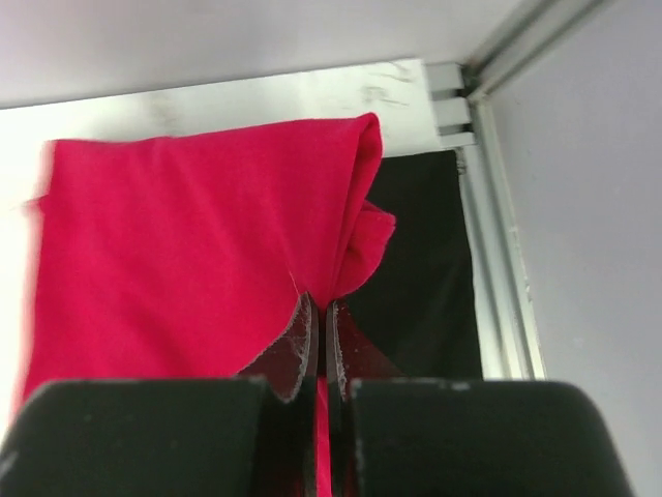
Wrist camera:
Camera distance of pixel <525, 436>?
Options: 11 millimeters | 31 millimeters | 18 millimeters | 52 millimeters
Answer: 31 millimeters
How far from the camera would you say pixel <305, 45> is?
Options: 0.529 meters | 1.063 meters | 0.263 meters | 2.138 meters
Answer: 0.263 meters
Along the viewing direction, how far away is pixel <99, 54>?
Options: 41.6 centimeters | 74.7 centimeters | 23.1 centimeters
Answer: 23.1 centimeters
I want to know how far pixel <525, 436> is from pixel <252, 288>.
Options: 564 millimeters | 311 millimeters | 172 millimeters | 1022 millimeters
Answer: 172 millimeters
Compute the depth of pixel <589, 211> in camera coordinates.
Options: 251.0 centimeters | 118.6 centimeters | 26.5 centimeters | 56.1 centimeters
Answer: 26.5 centimeters
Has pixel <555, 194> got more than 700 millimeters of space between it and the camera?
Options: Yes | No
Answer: No
